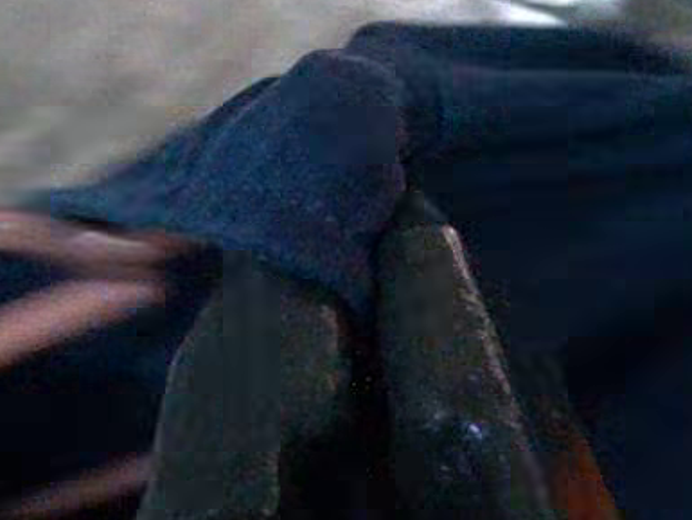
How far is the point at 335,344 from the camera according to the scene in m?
0.06

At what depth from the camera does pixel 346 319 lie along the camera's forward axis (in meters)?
0.07

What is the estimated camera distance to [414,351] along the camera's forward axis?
6.3cm

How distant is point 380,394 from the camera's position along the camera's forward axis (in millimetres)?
65

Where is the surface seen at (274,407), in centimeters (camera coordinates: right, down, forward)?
(-0.6, 1.1, 5.7)

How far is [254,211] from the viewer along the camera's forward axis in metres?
0.07

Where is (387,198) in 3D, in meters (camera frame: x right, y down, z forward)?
(0.004, -0.006, 0.073)

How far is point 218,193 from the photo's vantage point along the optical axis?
0.07 meters

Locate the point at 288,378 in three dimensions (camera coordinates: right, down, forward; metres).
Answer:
(-0.005, 0.009, 0.059)

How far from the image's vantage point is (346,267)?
6.7 centimetres

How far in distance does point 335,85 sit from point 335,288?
0.03 m

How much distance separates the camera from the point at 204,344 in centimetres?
6.2

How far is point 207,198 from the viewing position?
0.07 metres
